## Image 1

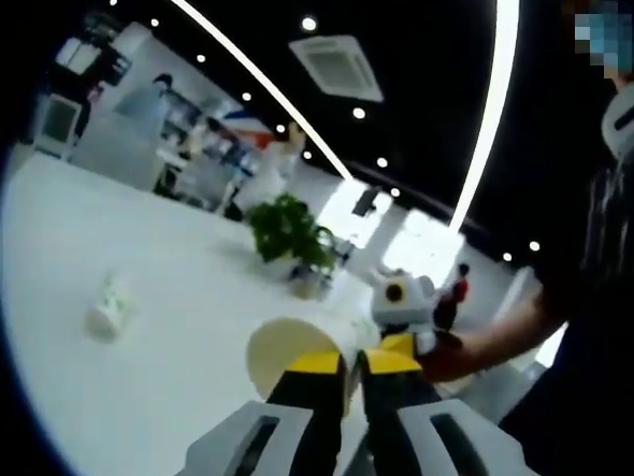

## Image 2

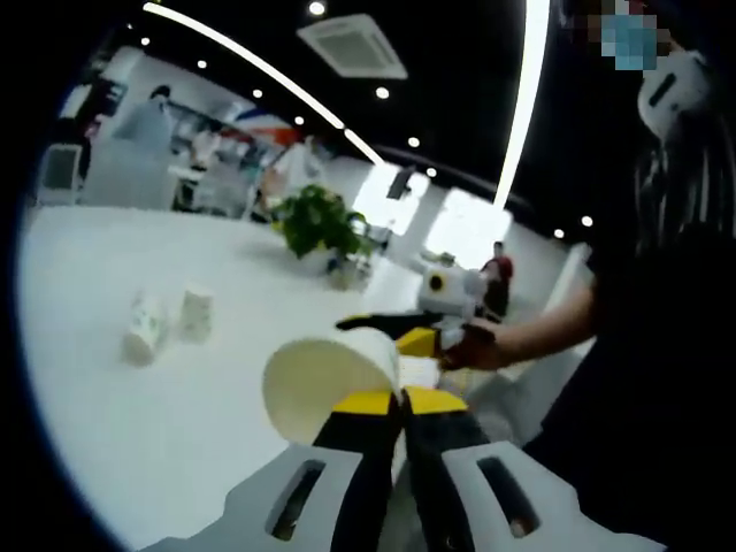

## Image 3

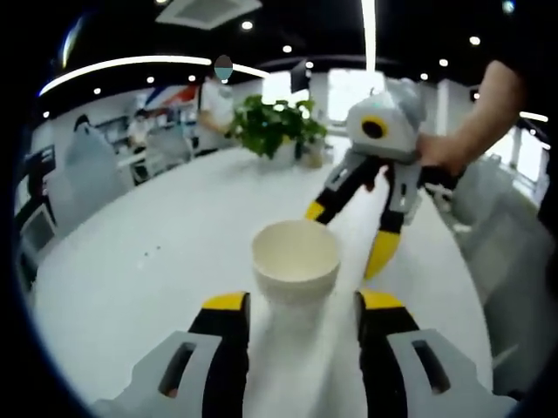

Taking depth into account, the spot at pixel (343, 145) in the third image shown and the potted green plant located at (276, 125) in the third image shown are 0.78 m apart.
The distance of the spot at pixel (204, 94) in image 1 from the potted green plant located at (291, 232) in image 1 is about 4.92 m.
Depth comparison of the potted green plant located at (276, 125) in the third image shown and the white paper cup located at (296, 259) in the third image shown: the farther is the potted green plant.
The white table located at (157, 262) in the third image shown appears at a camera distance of 0.26 m.
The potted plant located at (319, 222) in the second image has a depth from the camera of 0.73 m.
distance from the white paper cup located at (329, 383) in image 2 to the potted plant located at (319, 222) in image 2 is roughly 0.71 m
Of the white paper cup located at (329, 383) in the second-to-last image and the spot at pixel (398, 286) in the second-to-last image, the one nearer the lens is the white paper cup located at (329, 383) in the second-to-last image.
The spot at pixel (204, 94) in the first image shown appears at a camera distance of 3.77 m.
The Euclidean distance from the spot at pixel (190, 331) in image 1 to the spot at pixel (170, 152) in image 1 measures 4.82 m.
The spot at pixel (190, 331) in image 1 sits 0.35 m from the camera.
